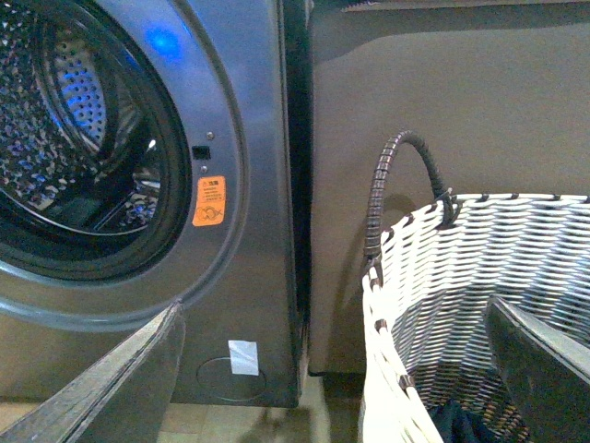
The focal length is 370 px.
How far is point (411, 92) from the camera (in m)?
0.360
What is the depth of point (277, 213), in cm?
41.4
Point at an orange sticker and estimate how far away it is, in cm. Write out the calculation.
Location: (209, 202)
Edge pixels: (197, 199), (225, 203)
Span in pixels = sqrt((225 - 197)^2 + (203 - 199)^2) = 28 px
Actual span ≈ 3.3 cm
Distance = focal length * actual span / span in pixels = 370 * 3.3 / 28 = 43.6 cm
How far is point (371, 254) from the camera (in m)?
0.267
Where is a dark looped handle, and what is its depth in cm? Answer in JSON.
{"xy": [377, 202], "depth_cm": 27.0}
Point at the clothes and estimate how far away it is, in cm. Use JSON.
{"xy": [456, 427], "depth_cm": 47.7}
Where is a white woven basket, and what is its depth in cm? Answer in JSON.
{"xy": [479, 250], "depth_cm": 40.3}
